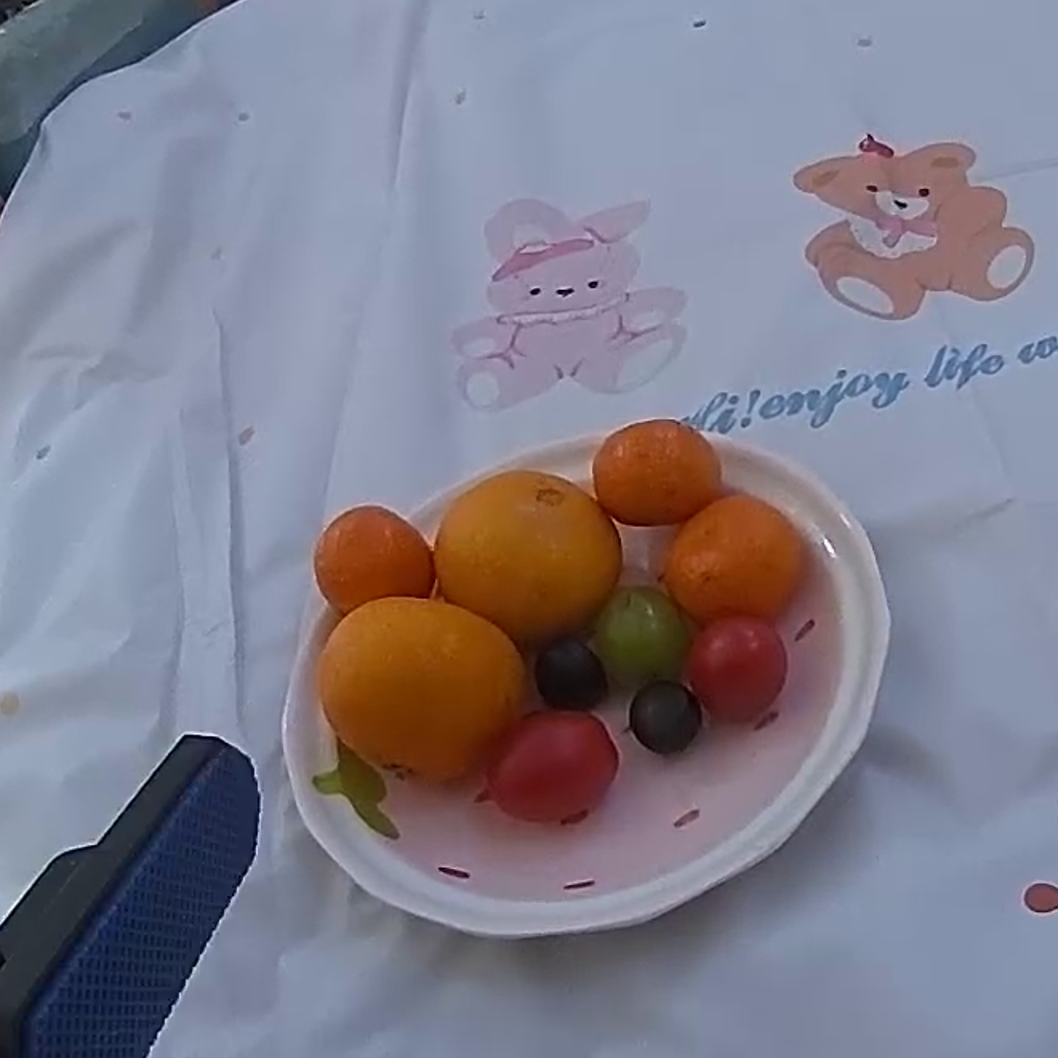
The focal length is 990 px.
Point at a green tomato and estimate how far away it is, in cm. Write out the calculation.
Position in the image: (641, 637)
Opposite edges: (618, 590), (665, 680)
Size in the image = √((665 − 618)² + (680 − 590)²) = 102 px
True size ≈ 3.2 cm
Depth = focal length × true size / size in the image = 990 × 3.2 / 102 = 31.1 cm
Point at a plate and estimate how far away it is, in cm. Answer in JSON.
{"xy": [695, 817], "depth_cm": 27.3}
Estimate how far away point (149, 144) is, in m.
0.58
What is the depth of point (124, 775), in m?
0.30
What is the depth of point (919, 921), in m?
0.22
